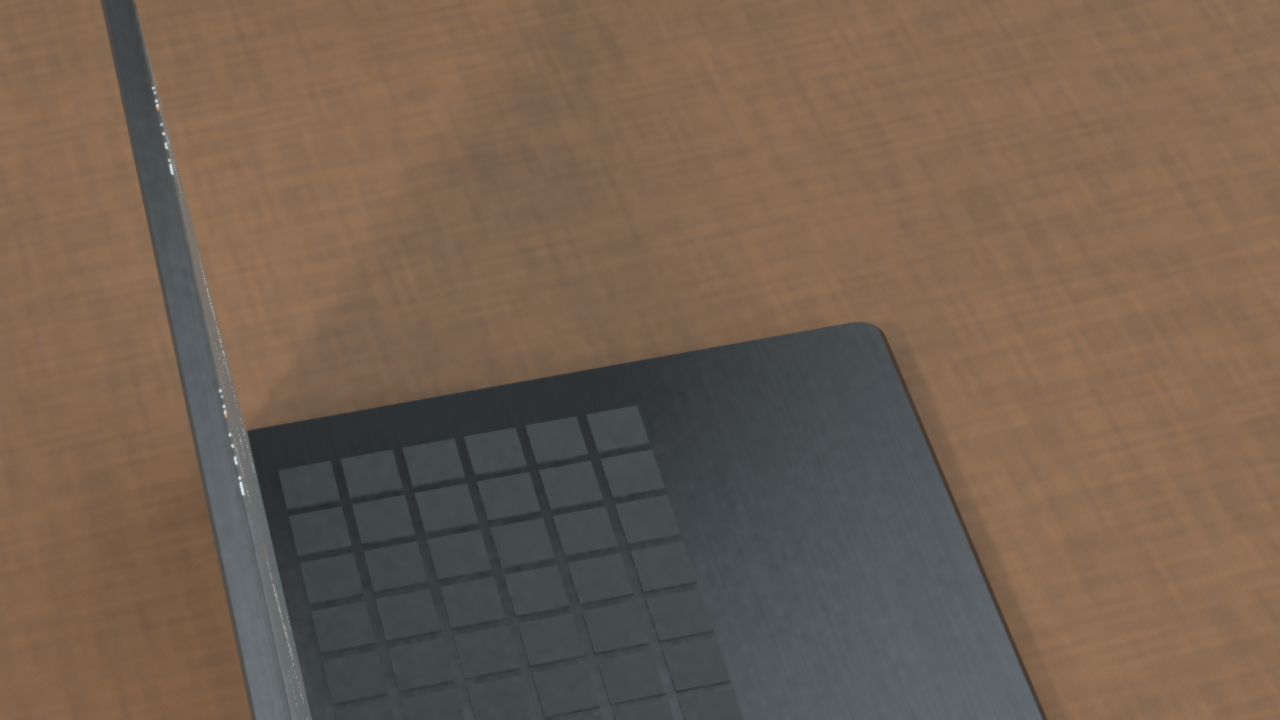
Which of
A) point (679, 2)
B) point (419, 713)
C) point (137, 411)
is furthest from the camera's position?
point (679, 2)

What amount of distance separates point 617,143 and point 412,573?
8.30 inches

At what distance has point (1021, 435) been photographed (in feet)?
3.389

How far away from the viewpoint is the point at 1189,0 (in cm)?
118.0

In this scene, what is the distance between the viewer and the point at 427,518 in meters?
0.992

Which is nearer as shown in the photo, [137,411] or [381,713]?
[381,713]

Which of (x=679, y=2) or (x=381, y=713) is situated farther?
(x=679, y=2)

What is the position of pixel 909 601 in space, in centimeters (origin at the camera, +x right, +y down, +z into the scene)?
(7.8, 7.0, 97.1)

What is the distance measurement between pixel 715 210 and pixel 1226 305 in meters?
0.169

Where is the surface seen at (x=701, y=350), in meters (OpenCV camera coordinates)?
(0.019, -0.003, 1.042)

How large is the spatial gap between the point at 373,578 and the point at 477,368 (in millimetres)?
102

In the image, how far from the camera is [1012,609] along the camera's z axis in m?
0.984

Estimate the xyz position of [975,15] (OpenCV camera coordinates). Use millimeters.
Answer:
(118, -121, 1174)

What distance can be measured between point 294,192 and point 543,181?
83 mm

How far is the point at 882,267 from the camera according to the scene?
1.086 m

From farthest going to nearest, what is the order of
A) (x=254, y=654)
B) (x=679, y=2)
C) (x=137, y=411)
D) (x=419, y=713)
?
(x=679, y=2)
(x=137, y=411)
(x=419, y=713)
(x=254, y=654)

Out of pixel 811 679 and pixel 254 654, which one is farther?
pixel 811 679

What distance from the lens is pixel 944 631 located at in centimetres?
96.3

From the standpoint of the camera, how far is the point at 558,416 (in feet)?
3.356

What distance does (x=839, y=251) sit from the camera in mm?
1091

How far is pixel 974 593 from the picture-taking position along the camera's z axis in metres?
0.973

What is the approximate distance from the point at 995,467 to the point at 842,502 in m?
0.056

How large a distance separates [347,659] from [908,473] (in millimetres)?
179
